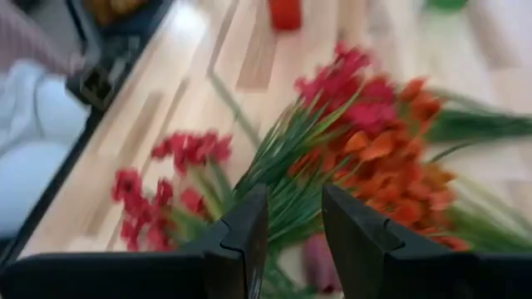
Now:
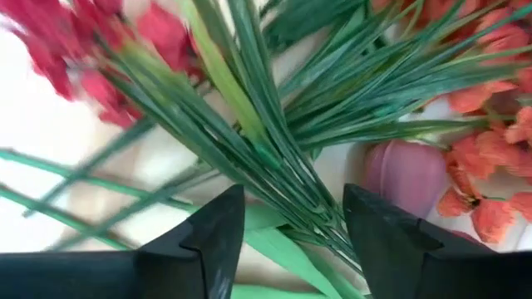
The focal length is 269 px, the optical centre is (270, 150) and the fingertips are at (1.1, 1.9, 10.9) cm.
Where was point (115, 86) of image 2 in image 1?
[163, 232]
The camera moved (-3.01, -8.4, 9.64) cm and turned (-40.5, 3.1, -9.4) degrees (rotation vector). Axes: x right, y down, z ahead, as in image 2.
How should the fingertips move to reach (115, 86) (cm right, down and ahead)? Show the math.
Match in image 1: (163, 232)
Lens distortion: small
Without the rotation = (163, 232) rotated by (40.5, -3.1, 9.4) degrees = (141, 10)
Shift in y = 10 - 86 = -76 px
Pixels from centre = 10 - 150 = -140 px
Depth = (focal length * move down - pixels from centre * move ahead) / shift = (269 * (-8.4) - (-140) * 9.64) / (-76) = (-2259.6 - (-1349.6)) / (-76) = -910 / (-76) = 12.0 cm
Right of the camera = (x - centre x) * depth / focal length = (115 - 270) * 12.0 / 269 = -6.9 cm
Down from the camera = (y - centre y) * depth / focal length = (86 - 150) * 12.0 / 269 = -2.9 cm
From the fingertips = (right, down, depth) - fingertips = (-6.9, -2.9, 12.0) - (1.1, 1.9, 10.9) = (-8.0, -4.8, 1.1) cm
Between the fingers? no
